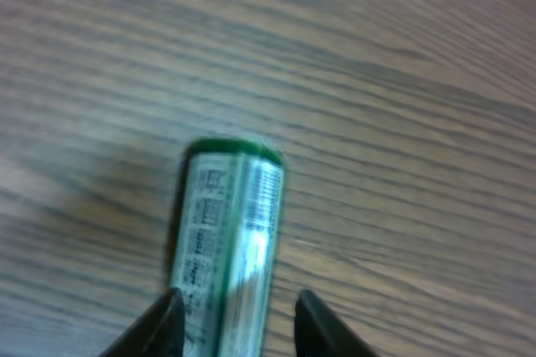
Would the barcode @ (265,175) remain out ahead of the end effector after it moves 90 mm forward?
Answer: no
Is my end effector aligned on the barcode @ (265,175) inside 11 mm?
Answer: no
